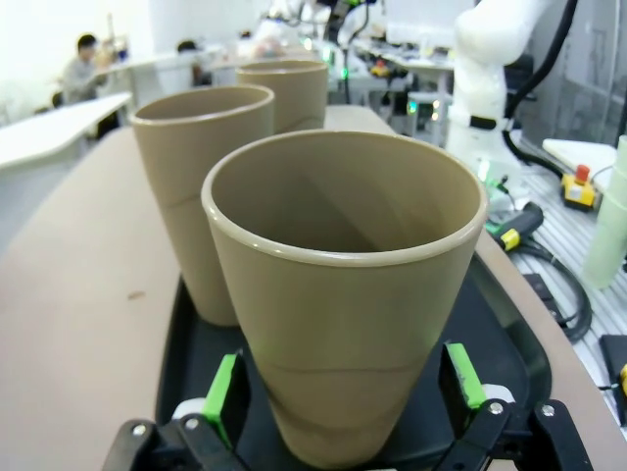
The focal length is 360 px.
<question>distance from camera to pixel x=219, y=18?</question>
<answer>12 feet.</answer>
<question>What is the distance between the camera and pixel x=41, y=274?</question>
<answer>About 1 foot.</answer>
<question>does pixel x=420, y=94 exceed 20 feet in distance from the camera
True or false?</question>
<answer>False</answer>
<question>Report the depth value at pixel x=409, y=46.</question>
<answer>The camera is 7 feet from pixel x=409, y=46.</answer>
